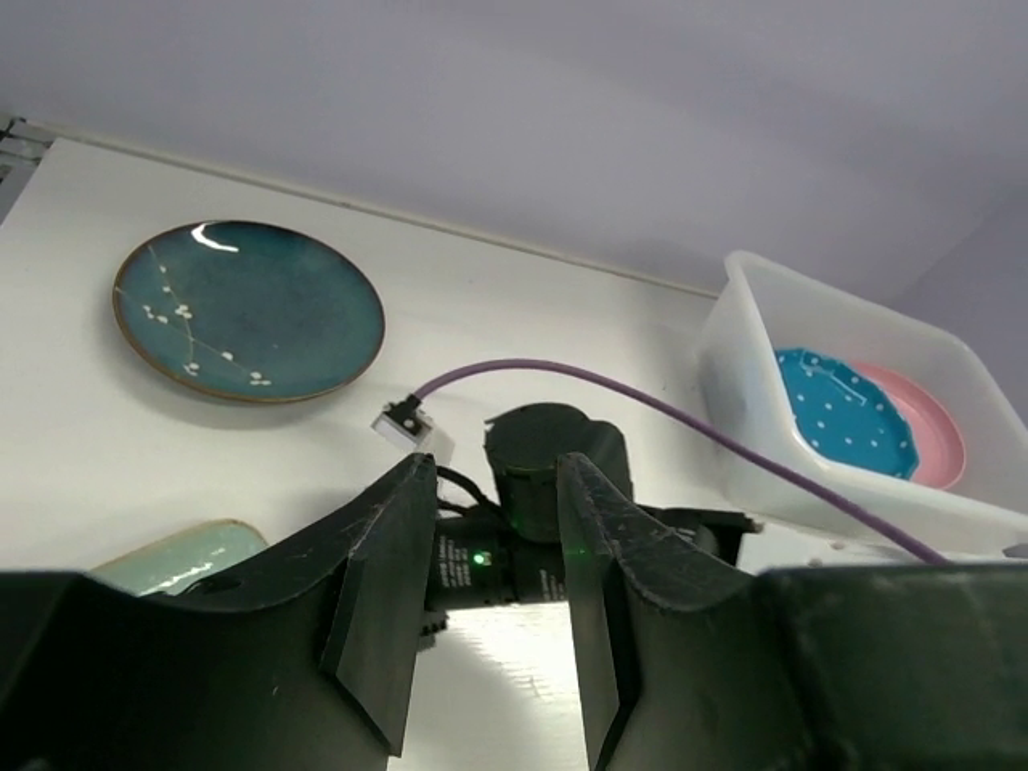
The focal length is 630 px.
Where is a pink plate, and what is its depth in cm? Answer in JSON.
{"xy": [937, 434], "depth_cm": 79.6}
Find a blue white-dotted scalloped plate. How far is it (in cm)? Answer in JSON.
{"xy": [847, 418], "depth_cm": 69.1}
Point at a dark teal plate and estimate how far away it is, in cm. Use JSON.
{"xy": [251, 312], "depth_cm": 53.9}
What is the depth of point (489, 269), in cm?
73.6
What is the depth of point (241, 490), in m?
0.450
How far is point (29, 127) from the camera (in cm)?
61.1
